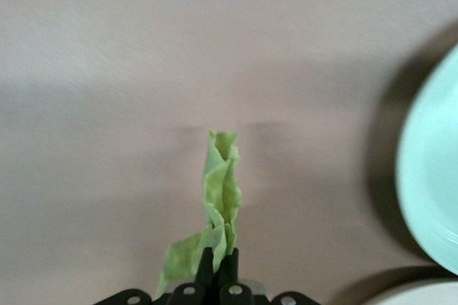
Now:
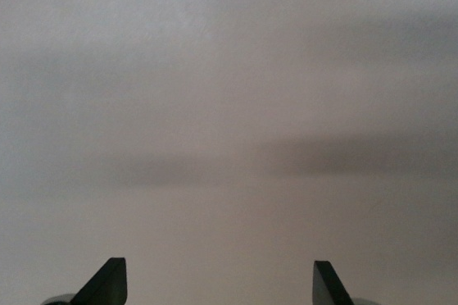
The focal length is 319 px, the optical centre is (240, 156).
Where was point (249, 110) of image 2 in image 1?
[13, 221]
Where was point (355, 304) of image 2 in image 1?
on the gripper
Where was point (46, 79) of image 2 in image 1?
out of view
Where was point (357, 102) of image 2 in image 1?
[133, 213]
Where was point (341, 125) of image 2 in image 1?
[120, 236]
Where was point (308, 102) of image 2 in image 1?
[79, 213]
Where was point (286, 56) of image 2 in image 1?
[44, 163]
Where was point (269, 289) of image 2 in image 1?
out of view
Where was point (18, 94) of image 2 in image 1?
out of view
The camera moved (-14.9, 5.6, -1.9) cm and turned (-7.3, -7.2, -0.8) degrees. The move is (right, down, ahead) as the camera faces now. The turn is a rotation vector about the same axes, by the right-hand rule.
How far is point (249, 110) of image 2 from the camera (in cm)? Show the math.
In image 1: (13, 221)
Lens distortion: small
Without the rotation = (13, 221) rotated by (7.3, 7.2, 0.8) degrees = (71, 174)
Shift in x = 71 − 249 = -178 px
Pixels from centre = 71 − 240 = -169 px
Depth = (focal length × move right − pixels from centre × move ahead) / shift = (319 × (-14.9) − (-169) × (-1.9)) / (-178) = (-4753.1 − 321.1) / (-178) = -5074.2 / (-178) = 28.5 cm
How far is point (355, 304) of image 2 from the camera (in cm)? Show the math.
In image 1: it moves with the camera, so can't triangulate
Depth by eye ≈ 11.2 cm
